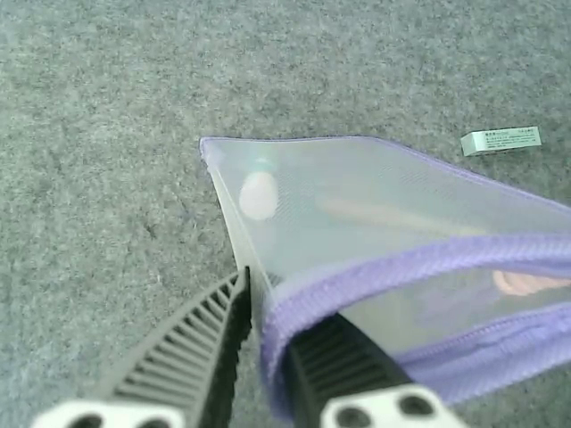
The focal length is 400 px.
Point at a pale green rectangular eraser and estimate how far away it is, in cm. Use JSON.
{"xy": [496, 140], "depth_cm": 31.2}
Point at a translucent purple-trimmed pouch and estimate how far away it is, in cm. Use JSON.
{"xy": [444, 260], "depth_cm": 10.0}
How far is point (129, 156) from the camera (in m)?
0.276
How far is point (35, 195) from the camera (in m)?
0.259
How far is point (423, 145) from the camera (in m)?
0.318
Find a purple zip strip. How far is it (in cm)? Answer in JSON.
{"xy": [292, 314], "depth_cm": 10.1}
